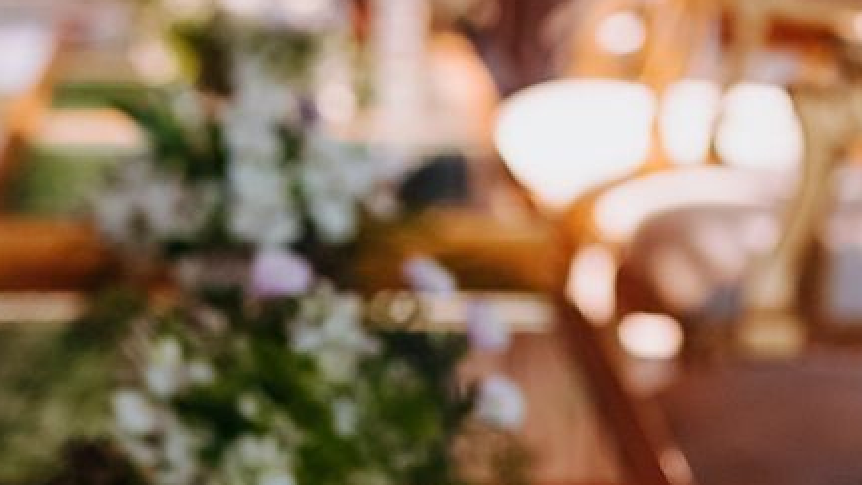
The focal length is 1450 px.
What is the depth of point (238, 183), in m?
1.841
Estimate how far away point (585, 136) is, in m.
3.230
